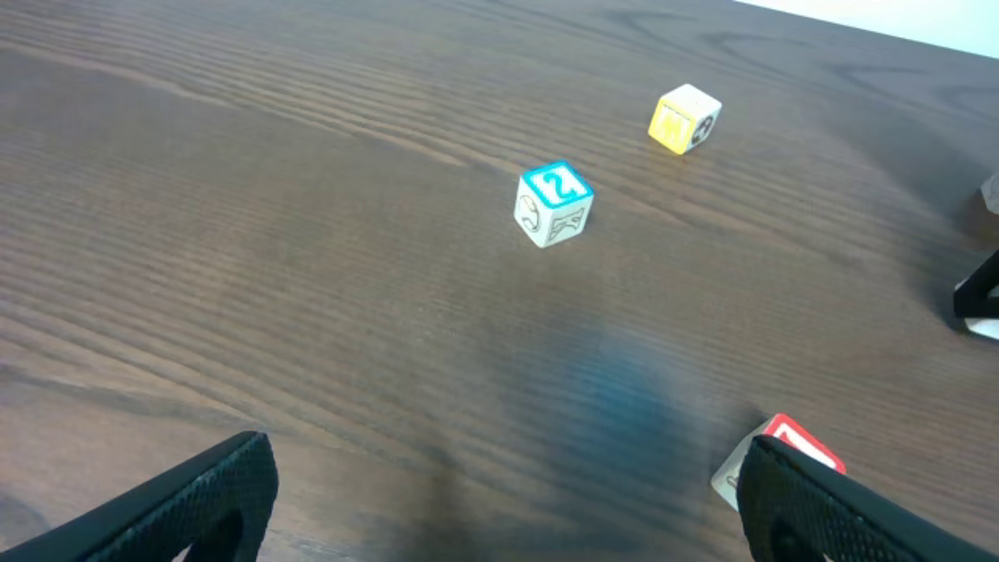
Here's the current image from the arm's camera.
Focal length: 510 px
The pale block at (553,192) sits 0.184 m from the gripper's fingertips.
